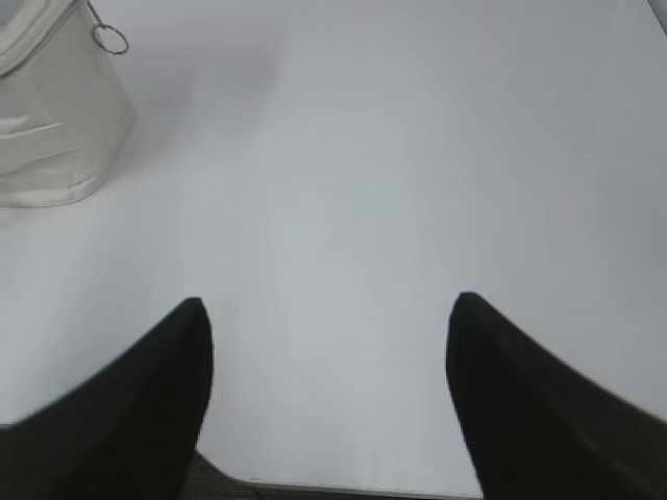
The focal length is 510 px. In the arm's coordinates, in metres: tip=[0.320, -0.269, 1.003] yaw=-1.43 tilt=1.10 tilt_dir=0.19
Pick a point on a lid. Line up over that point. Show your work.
Lid: pixel (28, 21)
Where the gripper would land: below the picture
Error right in the picture ~ -0.187 m
Error up in the picture ~ 0.247 m
Picture right, in the arm's axes = (cos(yaw), sin(yaw)) = (cos(-1.43), sin(-1.43)) = (0.140, -0.990)
Picture up, in the arm's axes = (-sin(yaw), cos(yaw)) = (0.990, 0.140)
Move = error right * picture right + error up * picture up = -0.187 * (0.140, -0.990) + 0.247 * (0.990, 0.140) = (0.218, 0.220) m
New position = tip + move = (0.320, -0.269) + (0.218, 0.220) = (0.538, -0.049) m
Length of the move = sqrt(0.218**2 + 0.220**2) = 0.310 m
Lined up before moving (within 0.02 m)? 0.310 >= 0.02, so no
